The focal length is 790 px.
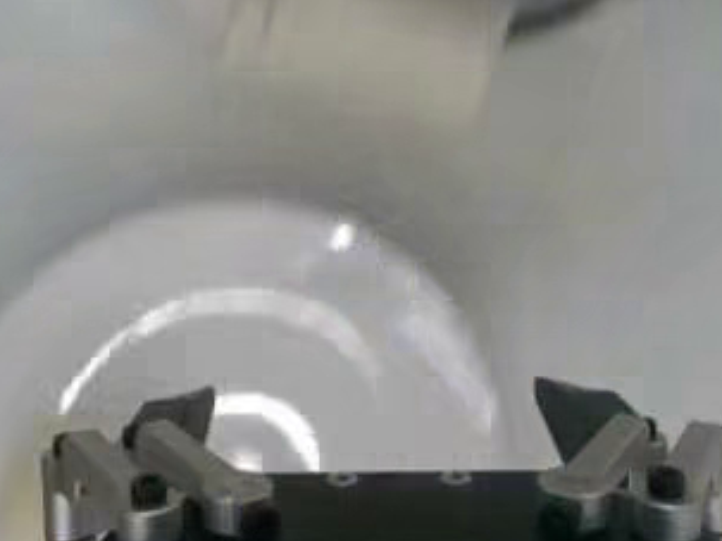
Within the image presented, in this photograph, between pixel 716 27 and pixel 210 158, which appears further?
pixel 716 27

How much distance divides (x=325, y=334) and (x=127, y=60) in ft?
0.615

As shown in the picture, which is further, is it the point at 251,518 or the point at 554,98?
the point at 554,98

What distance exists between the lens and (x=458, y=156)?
1.582 feet

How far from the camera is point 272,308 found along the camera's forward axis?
1.452ft

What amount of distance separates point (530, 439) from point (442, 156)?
18.7 cm

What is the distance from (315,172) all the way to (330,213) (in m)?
0.025

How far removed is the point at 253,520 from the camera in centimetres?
15.2

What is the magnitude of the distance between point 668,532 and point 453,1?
0.586 ft

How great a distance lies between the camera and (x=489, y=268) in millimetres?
492

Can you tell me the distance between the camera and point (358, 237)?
0.433 m

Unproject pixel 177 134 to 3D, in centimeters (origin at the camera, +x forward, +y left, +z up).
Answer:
(42.6, 10.1, 7.5)

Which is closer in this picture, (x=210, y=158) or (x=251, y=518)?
(x=251, y=518)

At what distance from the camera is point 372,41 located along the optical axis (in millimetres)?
255

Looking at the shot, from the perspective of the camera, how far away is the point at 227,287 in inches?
16.96

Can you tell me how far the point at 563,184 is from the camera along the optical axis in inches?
19.95

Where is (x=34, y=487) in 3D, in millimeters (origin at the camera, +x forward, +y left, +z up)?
(401, 166, -109)

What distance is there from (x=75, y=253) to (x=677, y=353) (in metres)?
0.393

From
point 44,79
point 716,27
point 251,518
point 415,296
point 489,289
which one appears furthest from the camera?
point 716,27

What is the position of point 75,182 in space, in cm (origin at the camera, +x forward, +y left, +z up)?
(41.0, 15.2, 4.7)

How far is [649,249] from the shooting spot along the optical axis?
529 mm

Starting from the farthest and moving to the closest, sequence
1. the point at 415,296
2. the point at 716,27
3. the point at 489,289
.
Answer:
the point at 716,27 → the point at 489,289 → the point at 415,296

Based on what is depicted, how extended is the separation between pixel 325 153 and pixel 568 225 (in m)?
0.168
